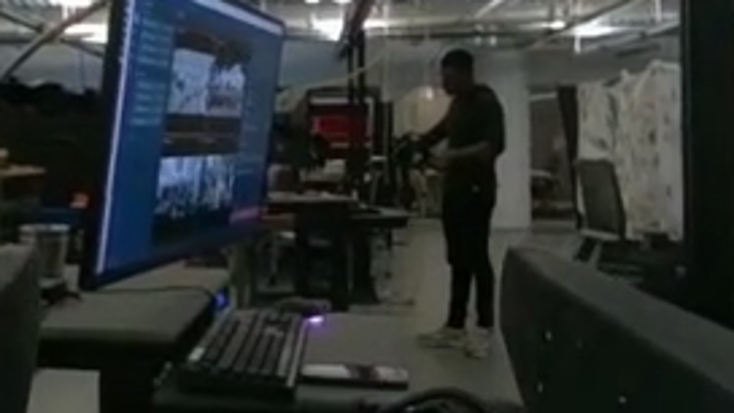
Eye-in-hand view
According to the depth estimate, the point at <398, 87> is 559.4 cm from the camera.
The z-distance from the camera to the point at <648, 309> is 9.4 cm.
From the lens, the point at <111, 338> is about 118.1 cm away.
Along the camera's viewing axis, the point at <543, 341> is 10.2 cm out.
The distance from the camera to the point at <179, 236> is 128.7 cm.
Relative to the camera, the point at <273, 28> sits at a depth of 158.7 cm.
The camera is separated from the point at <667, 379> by 8.2 cm.
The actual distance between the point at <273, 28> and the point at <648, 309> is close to 154.4 cm.
